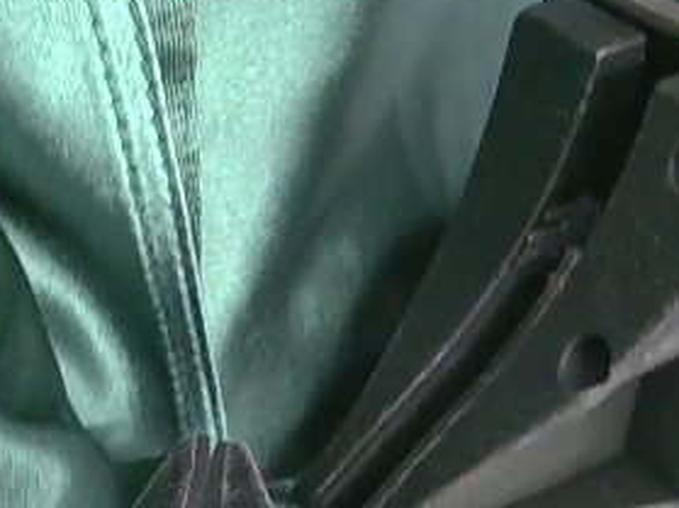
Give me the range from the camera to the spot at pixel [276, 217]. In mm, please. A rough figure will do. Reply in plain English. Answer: The camera is 171 mm from the spot at pixel [276, 217].
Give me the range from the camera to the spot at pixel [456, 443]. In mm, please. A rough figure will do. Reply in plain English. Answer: The camera is 160 mm from the spot at pixel [456, 443].
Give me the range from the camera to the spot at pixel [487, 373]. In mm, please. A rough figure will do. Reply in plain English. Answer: The camera is 161 mm from the spot at pixel [487, 373].
